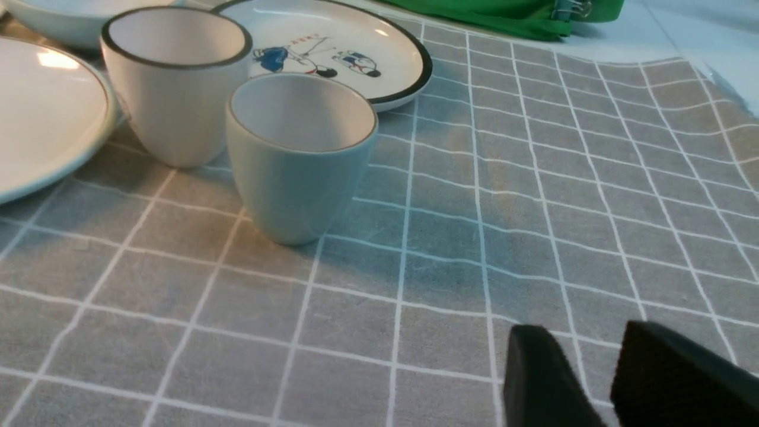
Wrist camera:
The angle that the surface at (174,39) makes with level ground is 61°.
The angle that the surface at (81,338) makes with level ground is 0°.
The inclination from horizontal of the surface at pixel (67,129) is 20°.
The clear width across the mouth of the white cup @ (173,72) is 67 mm.
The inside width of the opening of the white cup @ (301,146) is 68 mm.
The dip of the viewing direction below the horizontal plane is 41°.
